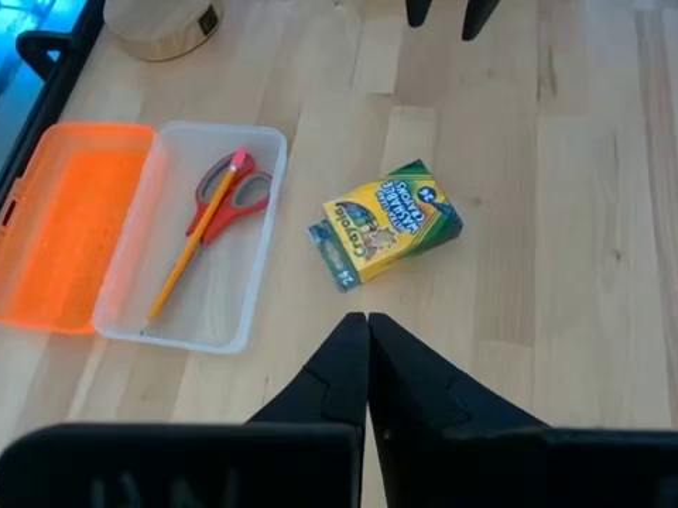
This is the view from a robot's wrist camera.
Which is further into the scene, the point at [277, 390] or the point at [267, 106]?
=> point at [267, 106]
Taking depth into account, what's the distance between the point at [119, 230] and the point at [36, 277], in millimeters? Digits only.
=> 92
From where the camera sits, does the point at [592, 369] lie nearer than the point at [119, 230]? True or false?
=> True
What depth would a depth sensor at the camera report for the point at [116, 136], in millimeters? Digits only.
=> 491
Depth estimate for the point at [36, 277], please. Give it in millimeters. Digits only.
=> 437
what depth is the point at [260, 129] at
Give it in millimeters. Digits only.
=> 457
